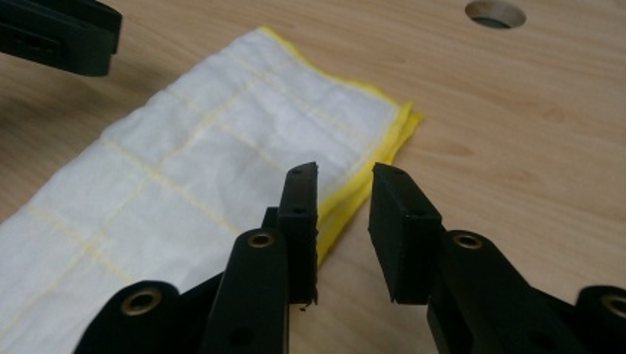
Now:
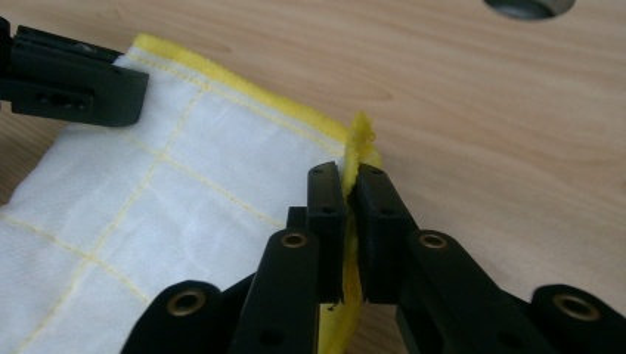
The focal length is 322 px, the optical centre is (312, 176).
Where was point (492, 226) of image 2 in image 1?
[465, 129]
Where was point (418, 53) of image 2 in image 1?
[423, 40]
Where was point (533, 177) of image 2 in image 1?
[492, 108]
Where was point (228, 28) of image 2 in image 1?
[292, 15]
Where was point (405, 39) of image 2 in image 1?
[415, 31]
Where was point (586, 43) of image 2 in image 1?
[531, 44]
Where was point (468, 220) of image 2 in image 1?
[451, 125]
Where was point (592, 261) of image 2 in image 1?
[523, 149]
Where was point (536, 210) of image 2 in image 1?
[493, 123]
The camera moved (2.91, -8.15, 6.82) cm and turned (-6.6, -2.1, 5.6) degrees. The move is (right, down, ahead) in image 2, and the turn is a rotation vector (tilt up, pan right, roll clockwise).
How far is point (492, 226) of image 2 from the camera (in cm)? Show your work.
Same point in image 1: (465, 129)
Lens distortion: small
Without the rotation = (465, 129) rotated by (6.6, 2.1, -5.6) degrees = (477, 73)
Shift in y = 73 - 226 = -153 px
Pixels from centre = 73 - 176 = -103 px
Depth = (focal length * move down - pixels from centre * move ahead) / shift = (322 * (-8.15) - (-103) * 6.82) / (-153) = (-2624.3 - (-702.46)) / (-153) = -1921.84 / (-153) = 12.6 cm
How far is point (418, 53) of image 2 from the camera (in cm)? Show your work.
Same point in image 1: (423, 40)
Lens distortion: small
Without the rotation = (423, 40) rotated by (6.6, 2.1, -5.6) degrees = (427, -20)
Shift in y = -20 - 53 = -73 px
Pixels from centre = -20 - 176 = -196 px
Depth = (focal length * move down - pixels from centre * move ahead) / shift = (322 * (-8.15) - (-196) * 6.82) / (-73) = (-2624.3 - (-1336.72)) / (-73) = -1287.58 / (-73) = 17.6 cm
